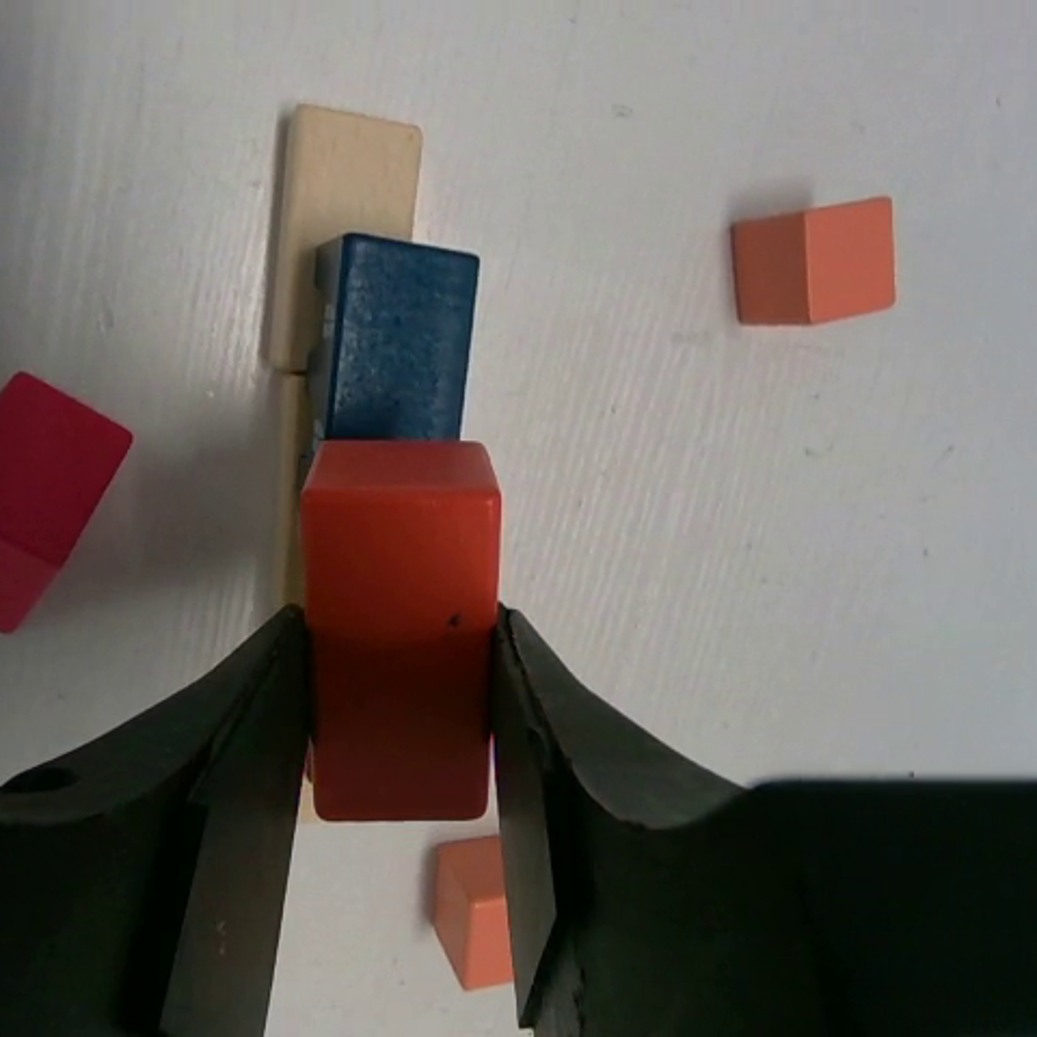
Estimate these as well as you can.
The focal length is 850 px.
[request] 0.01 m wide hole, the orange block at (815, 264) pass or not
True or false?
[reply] False.
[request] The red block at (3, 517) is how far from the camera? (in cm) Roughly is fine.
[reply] 17 cm.
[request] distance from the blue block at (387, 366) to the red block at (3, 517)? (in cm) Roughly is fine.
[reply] 9 cm.
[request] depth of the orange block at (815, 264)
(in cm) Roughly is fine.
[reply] 22 cm.
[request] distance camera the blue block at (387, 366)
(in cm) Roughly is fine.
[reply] 18 cm.
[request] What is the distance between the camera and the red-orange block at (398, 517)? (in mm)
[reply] 123 mm.
